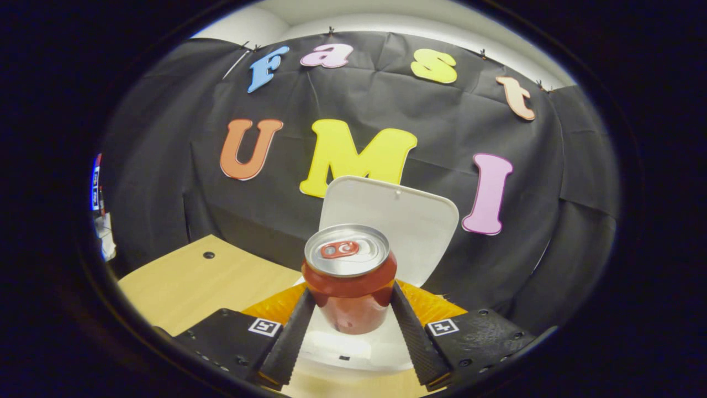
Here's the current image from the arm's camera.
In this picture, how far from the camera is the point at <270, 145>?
0.576 m
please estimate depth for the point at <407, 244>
0.235 m
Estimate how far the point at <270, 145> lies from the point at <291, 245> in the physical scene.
0.435 m
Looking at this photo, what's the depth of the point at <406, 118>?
0.505 m
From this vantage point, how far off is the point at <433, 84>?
0.465 m
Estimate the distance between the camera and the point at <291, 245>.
0.620 m
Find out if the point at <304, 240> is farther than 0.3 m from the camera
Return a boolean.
True
